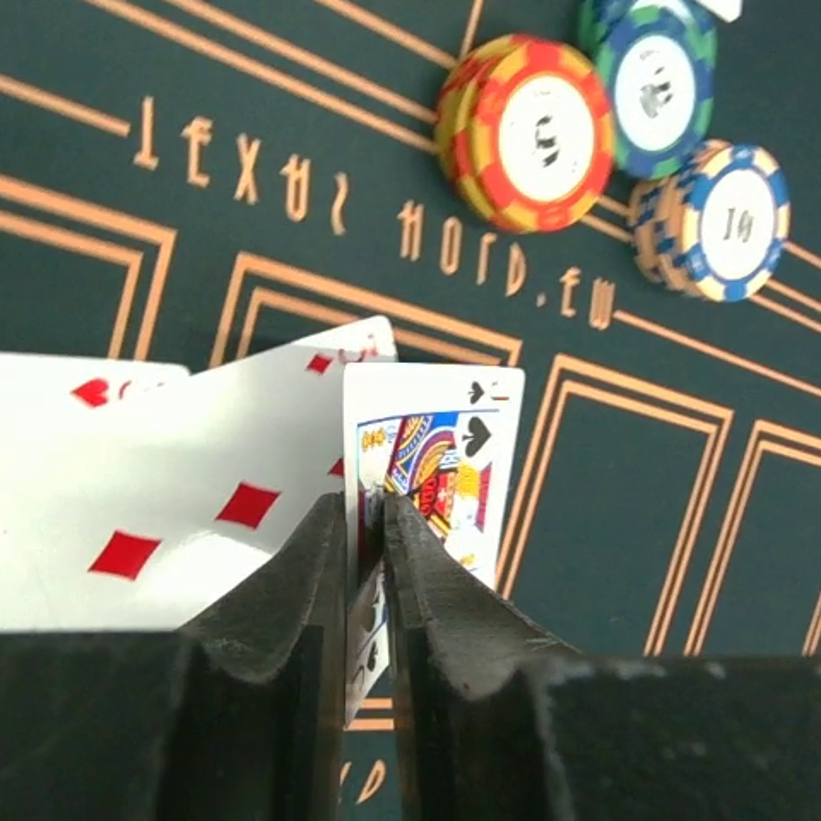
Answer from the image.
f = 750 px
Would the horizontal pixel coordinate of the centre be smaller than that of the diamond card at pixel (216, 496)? No
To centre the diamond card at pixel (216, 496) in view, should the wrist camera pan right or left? Left
